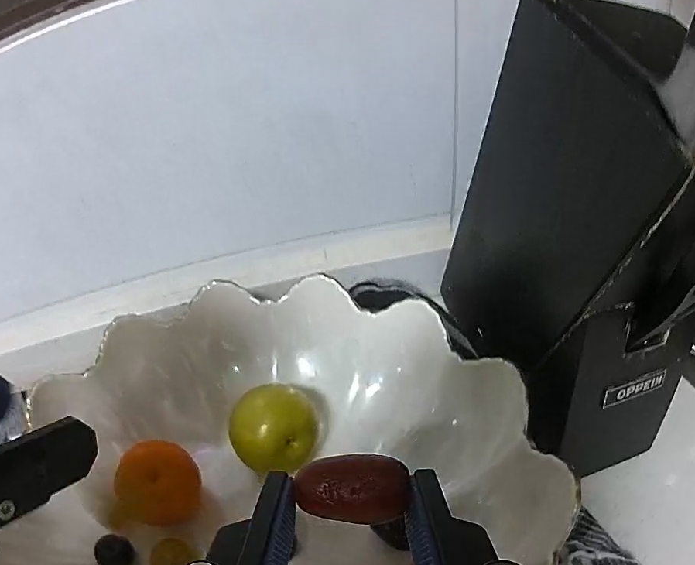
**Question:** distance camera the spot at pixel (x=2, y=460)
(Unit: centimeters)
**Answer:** 8.8 centimeters

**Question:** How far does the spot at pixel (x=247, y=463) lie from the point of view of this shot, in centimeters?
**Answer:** 23.5 centimeters

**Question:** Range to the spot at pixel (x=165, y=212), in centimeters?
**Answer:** 29.7 centimeters

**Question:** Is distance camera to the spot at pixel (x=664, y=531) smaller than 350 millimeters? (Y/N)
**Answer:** Y

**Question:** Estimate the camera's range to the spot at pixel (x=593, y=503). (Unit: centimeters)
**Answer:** 22.0 centimeters

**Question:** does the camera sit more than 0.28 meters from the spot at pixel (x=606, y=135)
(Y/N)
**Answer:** N

